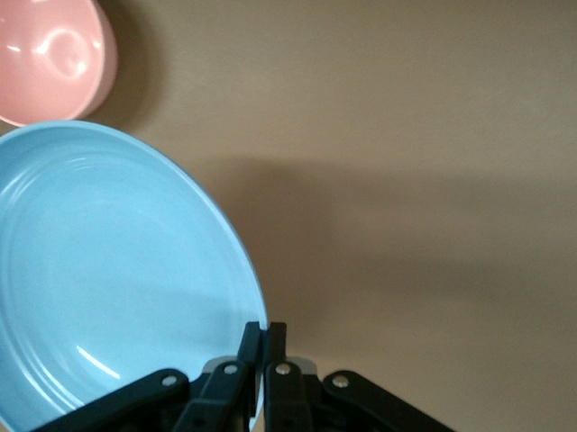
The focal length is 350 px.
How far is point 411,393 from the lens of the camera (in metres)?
0.381

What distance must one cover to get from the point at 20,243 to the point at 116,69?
0.719ft

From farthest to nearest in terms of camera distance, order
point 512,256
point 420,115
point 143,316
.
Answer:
point 512,256 > point 420,115 > point 143,316

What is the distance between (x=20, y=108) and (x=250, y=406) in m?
0.332

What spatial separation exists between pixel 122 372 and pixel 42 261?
70mm

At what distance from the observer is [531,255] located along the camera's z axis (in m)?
0.334

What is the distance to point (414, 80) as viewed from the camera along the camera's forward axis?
306 mm

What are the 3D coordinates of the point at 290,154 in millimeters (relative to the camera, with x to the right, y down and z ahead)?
(0, -60, 330)

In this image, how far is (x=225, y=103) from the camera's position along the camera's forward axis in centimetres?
32.5

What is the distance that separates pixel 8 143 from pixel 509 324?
0.425m

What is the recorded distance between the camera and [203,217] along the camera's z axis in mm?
155

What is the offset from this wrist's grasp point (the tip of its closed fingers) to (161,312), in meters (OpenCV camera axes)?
(-0.053, -0.012, 0.009)

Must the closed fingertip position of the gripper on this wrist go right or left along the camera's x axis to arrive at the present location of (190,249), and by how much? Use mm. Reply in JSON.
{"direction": "left", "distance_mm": 36}

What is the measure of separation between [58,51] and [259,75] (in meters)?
0.188

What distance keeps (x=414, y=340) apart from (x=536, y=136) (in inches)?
9.00

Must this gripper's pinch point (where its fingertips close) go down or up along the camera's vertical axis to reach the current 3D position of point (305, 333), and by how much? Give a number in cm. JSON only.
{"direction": "down", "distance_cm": 6.5}

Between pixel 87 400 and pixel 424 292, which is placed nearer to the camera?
pixel 87 400

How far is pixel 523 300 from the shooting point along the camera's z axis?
1.132ft

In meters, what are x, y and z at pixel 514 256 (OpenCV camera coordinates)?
(0.217, 0.038, 0.335)

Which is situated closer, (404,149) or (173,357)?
(173,357)

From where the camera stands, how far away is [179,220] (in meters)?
0.158

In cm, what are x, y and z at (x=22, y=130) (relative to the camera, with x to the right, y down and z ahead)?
(-11.4, -3.7, 14.7)

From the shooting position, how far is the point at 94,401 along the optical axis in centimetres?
9.9

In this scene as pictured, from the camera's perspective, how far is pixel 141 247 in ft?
0.547

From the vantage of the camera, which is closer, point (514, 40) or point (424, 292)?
point (514, 40)

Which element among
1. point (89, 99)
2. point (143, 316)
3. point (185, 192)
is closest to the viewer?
point (185, 192)

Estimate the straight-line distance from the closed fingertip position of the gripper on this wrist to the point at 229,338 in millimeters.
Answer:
19
